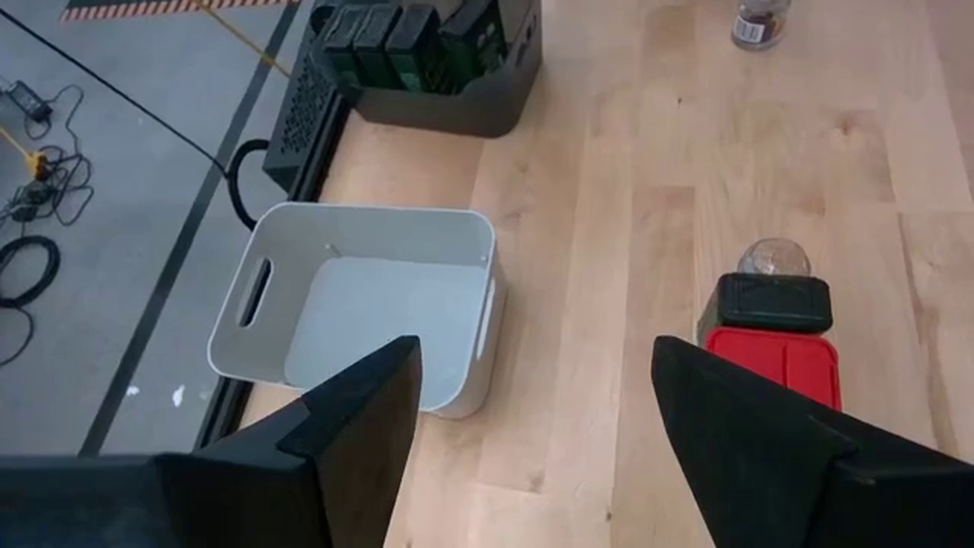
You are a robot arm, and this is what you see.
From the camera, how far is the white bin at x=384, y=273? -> 16.9 inches
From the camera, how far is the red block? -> 10.1 inches
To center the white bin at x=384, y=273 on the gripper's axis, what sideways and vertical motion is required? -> 4.1 inches to the left / 3.4 inches down
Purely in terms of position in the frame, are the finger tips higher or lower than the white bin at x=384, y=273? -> lower
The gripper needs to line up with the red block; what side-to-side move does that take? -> 5.8 inches to the right
